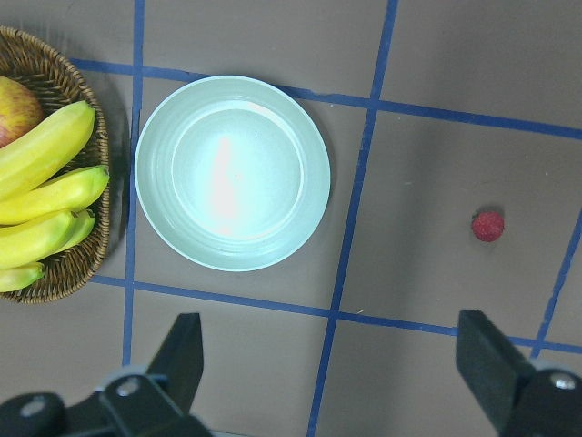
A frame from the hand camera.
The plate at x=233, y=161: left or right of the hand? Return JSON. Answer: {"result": "left"}
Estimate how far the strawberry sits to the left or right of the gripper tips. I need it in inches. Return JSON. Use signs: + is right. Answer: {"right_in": 6.8}
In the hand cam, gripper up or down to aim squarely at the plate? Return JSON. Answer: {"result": "up"}
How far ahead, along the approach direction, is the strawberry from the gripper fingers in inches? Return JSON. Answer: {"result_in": 10.8}
